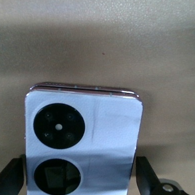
(1) Move the jaws to point at the phone at (82, 144): how far each way? Round it.
Solution: 0.00 meters right, then 0.03 meters up.
